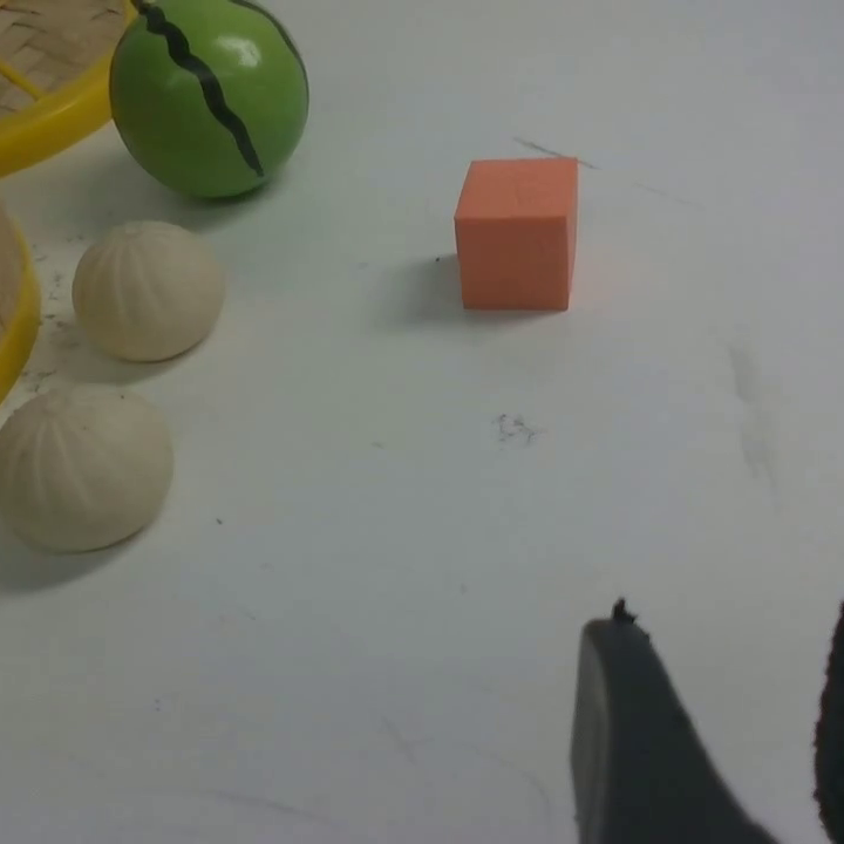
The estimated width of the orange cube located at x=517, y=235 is 1.4 inches.
